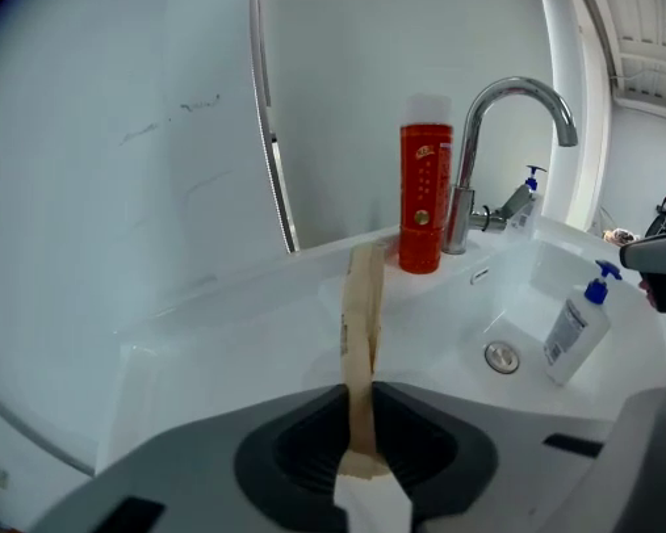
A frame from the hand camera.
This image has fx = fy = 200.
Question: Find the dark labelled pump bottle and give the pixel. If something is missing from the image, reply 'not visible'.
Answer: not visible

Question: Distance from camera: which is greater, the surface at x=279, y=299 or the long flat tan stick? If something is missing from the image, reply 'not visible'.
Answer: the surface at x=279, y=299

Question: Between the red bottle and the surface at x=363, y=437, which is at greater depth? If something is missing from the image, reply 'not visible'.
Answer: the red bottle

